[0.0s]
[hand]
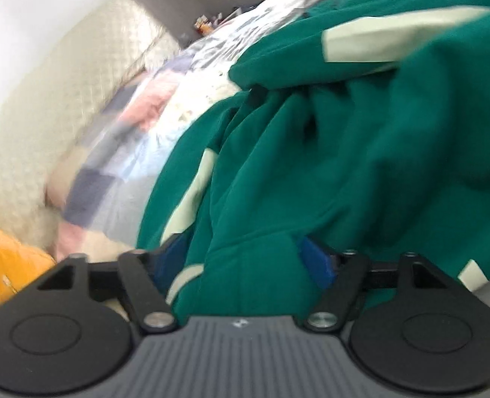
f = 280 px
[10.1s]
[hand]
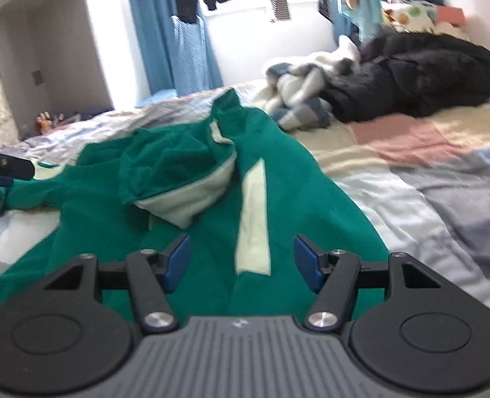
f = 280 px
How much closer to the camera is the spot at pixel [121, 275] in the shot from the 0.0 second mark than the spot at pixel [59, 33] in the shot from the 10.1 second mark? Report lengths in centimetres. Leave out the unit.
113

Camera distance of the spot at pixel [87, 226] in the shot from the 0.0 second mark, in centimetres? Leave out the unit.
65

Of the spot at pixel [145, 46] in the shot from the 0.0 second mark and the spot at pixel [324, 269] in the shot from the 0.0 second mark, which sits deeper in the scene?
spot at pixel [145, 46] in the shot from the 0.0 second mark

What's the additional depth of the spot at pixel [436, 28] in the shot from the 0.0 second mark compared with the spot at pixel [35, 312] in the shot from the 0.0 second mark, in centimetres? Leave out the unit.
10

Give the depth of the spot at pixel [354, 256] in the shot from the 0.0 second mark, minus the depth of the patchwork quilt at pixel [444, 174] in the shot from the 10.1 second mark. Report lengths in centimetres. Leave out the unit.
-27

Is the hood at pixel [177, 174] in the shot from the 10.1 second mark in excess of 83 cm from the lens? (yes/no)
no

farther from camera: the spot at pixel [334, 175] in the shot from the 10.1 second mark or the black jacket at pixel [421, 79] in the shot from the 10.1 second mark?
black jacket at pixel [421, 79] in the shot from the 10.1 second mark

